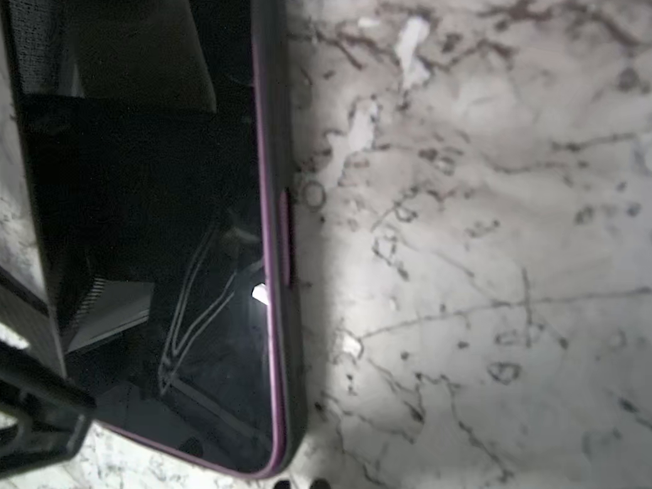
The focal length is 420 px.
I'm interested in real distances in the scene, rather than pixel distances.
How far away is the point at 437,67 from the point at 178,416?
3.67 inches

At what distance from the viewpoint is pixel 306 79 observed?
0.084 m

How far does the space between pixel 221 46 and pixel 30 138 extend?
59 mm

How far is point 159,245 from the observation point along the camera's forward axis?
0.096 m

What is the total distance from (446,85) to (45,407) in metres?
0.104

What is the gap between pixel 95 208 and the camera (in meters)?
0.100

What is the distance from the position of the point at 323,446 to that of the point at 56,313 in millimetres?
80

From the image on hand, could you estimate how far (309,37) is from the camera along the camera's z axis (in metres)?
0.082

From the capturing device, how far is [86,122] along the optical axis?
97 mm

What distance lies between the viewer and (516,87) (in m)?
0.071

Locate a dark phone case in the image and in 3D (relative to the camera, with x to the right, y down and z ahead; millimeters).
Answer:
[284, 243], at (-9, 0, 87)

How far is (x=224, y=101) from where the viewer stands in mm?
84

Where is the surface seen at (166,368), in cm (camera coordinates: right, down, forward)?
(-4.0, 2.9, 10.2)

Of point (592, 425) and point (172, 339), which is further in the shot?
point (172, 339)

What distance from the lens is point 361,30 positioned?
0.078 metres

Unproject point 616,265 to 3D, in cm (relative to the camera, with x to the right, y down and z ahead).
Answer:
(4.6, 0.3, 7.0)

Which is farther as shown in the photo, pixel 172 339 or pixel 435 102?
pixel 172 339

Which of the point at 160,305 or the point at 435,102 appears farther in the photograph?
the point at 160,305
